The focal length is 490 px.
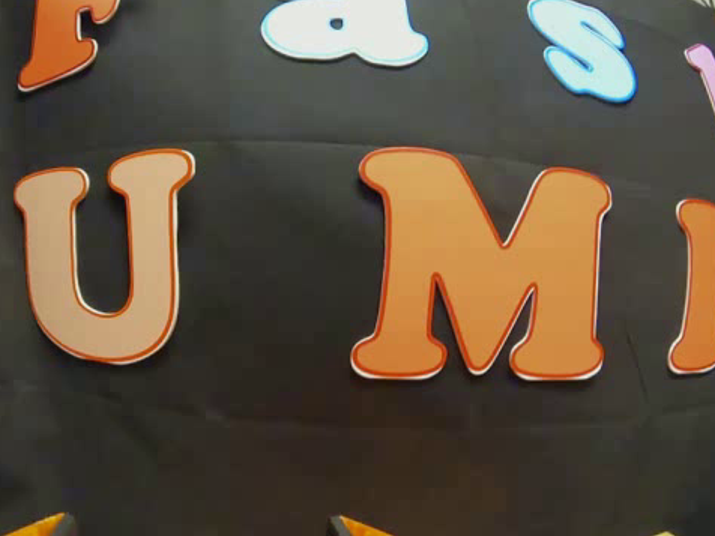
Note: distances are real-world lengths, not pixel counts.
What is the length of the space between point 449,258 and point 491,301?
7.9 centimetres

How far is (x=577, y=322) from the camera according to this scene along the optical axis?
0.589 meters

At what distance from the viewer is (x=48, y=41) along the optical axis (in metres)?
0.616

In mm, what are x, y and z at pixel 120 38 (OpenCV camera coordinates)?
(-335, -430, 617)

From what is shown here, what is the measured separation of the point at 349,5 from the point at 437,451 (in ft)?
2.384

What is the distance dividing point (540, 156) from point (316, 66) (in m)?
0.339

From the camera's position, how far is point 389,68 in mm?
633

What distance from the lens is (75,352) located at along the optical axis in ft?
1.895

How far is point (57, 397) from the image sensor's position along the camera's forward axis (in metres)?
0.571

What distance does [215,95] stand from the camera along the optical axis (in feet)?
2.022

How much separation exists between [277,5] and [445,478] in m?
0.806

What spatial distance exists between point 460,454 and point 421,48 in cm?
63.3

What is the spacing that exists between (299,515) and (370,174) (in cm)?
52.7

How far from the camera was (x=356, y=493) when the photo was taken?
591 mm

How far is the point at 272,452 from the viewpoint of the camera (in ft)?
1.922

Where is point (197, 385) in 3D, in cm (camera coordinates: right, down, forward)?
(-20.4, 17.3, 58.1)

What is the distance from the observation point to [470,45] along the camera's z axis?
0.647 meters

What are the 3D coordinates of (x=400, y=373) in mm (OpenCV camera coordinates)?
(57, 144, 585)
